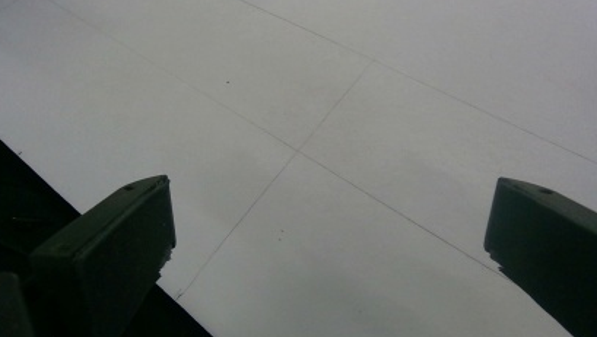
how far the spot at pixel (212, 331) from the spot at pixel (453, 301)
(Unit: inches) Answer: roughly 4.8in
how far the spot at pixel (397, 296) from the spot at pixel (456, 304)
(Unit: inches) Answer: roughly 1.1in
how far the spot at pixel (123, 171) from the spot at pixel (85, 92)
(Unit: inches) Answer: roughly 3.2in
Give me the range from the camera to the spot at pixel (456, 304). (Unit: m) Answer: 0.158m.
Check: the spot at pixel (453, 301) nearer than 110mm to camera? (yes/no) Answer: no
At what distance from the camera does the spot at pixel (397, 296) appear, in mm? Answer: Estimated at 161mm.
